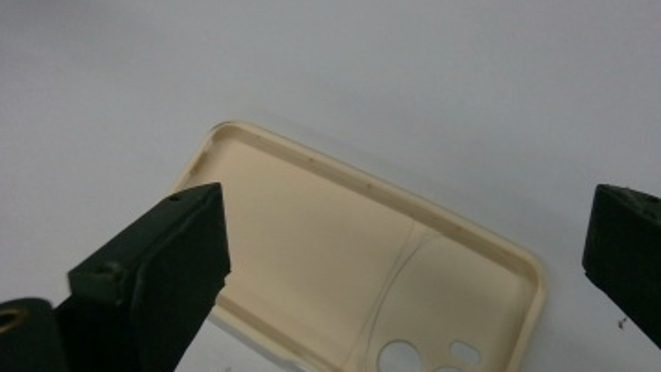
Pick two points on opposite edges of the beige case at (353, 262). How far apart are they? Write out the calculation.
Physical size ≈ 8.4 cm
Opposite edges: (305, 369), (389, 184)
Apparent size = sqrt((389 - 305)^2 + (369 - 184)^2) = 203 px
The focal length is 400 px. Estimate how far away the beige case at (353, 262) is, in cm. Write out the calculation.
Depth = focal length * physical size / apparent size = 400 * 8.4 / 203 = 16.6 cm
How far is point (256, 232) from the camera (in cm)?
18.4
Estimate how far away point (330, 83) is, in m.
0.21
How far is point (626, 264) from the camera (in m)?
0.08
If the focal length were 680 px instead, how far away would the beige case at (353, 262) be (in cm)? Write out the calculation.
Depth = focal length * physical size / apparent size = 680 * 8.4 / 203 = 28.1 cm
